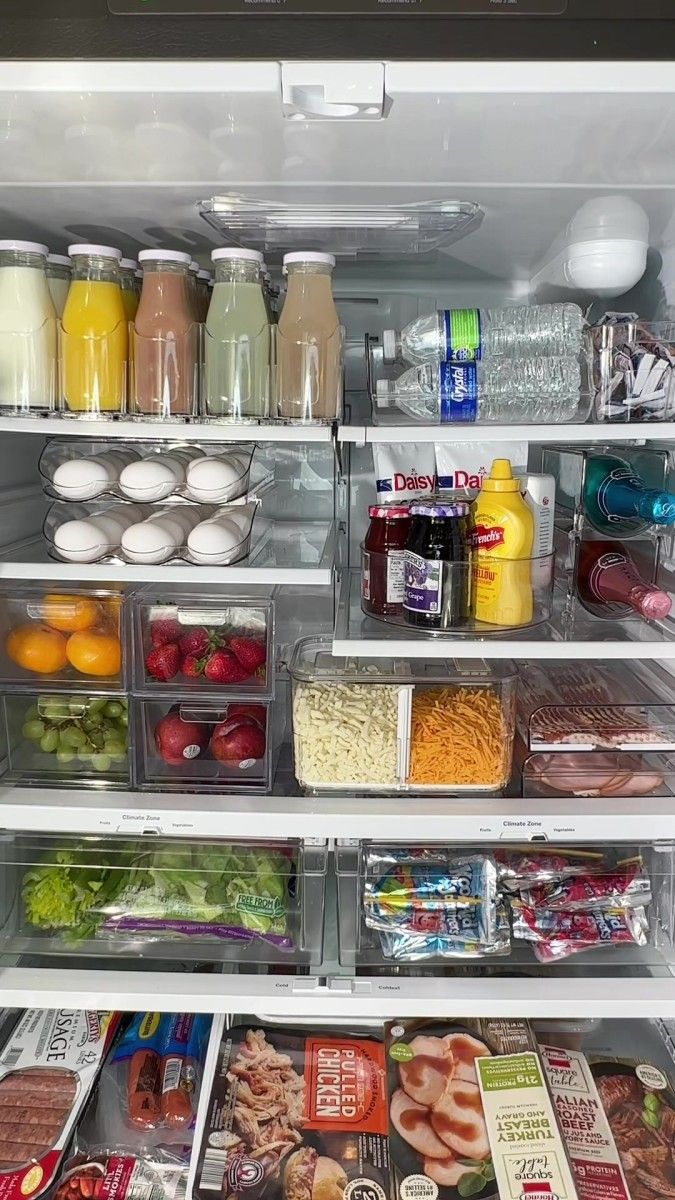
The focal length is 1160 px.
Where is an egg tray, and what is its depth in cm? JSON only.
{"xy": [149, 455], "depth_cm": 122.5}
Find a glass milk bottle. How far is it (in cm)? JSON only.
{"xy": [237, 338], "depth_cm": 110.1}
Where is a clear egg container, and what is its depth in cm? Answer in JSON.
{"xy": [149, 532], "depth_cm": 111.6}
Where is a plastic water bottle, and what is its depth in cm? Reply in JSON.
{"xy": [488, 391], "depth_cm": 112.7}
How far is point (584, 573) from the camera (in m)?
1.17
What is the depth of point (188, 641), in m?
1.17
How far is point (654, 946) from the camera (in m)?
1.22
